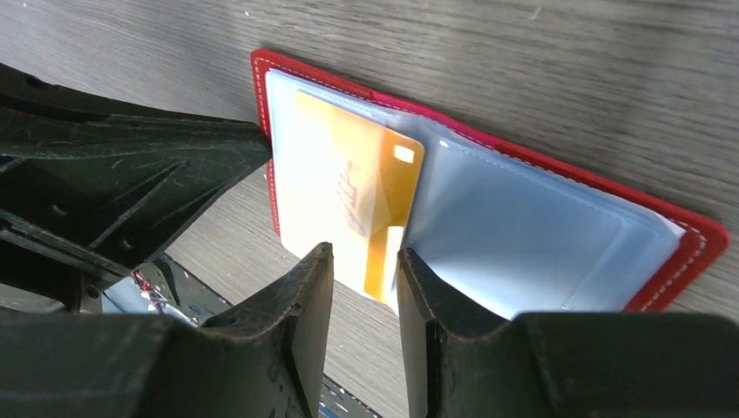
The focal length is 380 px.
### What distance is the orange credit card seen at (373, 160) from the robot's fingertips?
~3.8 centimeters

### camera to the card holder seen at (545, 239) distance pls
~11.1 centimeters

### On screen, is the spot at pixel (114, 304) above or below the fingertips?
below

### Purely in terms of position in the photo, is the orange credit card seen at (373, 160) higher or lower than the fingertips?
higher

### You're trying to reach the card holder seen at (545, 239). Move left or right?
right

